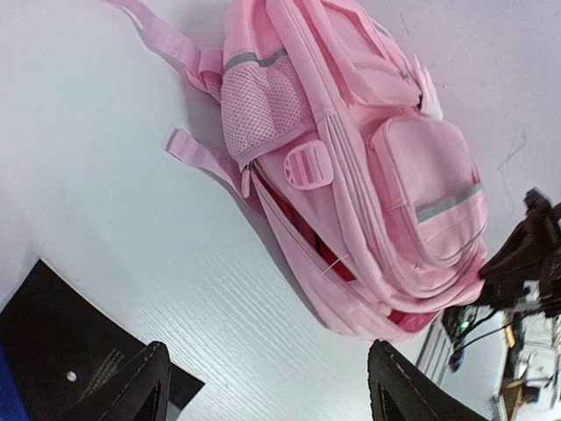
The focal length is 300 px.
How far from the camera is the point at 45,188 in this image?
181mm

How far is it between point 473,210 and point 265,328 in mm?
237

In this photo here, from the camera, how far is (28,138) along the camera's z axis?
17.8 cm

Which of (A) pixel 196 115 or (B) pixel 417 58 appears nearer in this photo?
(A) pixel 196 115

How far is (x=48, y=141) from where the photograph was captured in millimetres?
189

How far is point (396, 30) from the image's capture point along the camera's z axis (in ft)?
1.534

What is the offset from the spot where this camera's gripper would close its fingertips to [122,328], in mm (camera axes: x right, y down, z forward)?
(-112, 39, 95)

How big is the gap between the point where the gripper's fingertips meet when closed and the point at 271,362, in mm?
185

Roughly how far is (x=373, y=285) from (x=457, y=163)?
0.148 meters

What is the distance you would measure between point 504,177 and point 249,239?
560 millimetres

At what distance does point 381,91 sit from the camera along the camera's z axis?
24.3cm

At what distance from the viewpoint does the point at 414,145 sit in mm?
241

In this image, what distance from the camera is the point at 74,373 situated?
0.157 meters

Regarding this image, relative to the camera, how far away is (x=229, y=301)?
24.8cm

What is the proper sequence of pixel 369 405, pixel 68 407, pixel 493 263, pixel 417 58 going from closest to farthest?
pixel 68 407 → pixel 493 263 → pixel 369 405 → pixel 417 58

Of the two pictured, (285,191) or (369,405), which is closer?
(285,191)

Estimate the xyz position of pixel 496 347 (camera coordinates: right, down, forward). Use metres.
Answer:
(0.635, 0.405, 0.615)

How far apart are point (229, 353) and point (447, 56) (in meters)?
0.578

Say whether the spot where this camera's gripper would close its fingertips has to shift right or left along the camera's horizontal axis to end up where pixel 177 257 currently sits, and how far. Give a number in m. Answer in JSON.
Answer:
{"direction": "left", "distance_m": 0.078}

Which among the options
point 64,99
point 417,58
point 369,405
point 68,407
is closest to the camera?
point 68,407

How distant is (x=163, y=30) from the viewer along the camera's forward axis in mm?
277

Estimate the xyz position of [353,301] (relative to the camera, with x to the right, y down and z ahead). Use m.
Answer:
(0.074, 0.089, 0.259)

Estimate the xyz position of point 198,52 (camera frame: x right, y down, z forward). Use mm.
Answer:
(-82, -168, 292)

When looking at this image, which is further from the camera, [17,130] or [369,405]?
[369,405]

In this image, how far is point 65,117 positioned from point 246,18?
0.178m

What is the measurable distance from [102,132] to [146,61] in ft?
0.301

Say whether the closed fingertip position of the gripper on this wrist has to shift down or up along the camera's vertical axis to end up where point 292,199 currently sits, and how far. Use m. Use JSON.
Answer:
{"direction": "up", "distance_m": 0.056}
